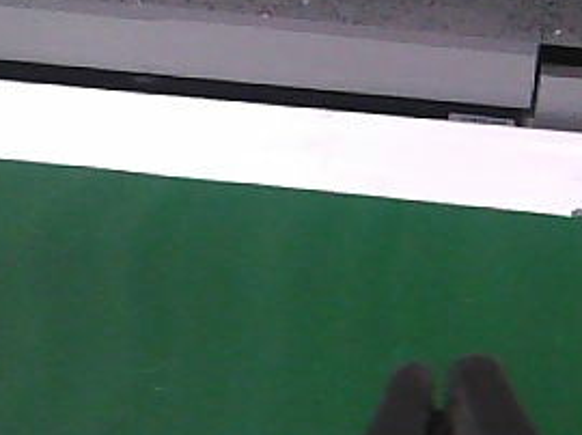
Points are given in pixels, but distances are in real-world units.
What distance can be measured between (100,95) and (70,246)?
24.6 centimetres

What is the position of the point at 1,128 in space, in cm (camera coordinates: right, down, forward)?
(-15.5, -4.9, 60.2)

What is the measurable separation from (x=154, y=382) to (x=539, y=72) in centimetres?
33.7

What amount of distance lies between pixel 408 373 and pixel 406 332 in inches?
9.93

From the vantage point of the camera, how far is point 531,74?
59.0 cm

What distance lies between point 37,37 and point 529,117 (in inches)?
11.33

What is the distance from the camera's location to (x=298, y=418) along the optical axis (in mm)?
329

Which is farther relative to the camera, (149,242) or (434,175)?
(434,175)

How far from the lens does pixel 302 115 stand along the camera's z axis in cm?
61.4

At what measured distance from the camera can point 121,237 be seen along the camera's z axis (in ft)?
1.32

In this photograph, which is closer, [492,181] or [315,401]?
[315,401]

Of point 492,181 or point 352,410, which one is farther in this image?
point 492,181

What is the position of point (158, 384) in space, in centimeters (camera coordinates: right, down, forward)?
(-4.0, 5.1, 34.2)

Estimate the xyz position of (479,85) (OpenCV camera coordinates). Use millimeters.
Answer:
(108, -76, 601)

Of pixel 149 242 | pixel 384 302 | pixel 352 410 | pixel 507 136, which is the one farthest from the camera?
pixel 507 136

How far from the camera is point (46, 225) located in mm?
412

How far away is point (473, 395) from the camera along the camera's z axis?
0.333 ft

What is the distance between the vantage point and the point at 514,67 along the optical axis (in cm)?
59.0

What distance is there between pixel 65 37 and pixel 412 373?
0.55 metres

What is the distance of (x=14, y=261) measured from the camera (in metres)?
0.39

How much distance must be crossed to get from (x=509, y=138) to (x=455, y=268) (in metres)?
0.23

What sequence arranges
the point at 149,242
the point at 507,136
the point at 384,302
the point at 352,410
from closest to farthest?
the point at 352,410, the point at 384,302, the point at 149,242, the point at 507,136

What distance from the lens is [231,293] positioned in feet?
1.24
